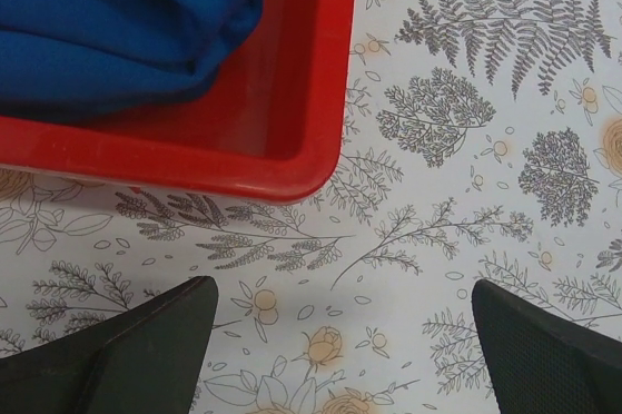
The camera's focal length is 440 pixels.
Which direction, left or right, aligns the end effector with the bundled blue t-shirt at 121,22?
Left

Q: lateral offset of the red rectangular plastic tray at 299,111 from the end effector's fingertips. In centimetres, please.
Left: 1.5 centimetres

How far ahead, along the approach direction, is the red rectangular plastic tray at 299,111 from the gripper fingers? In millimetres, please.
51 millimetres

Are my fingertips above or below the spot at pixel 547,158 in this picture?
Below

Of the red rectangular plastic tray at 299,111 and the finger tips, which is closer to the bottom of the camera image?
The finger tips

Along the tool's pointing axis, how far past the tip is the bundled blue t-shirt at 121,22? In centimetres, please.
6.9 centimetres

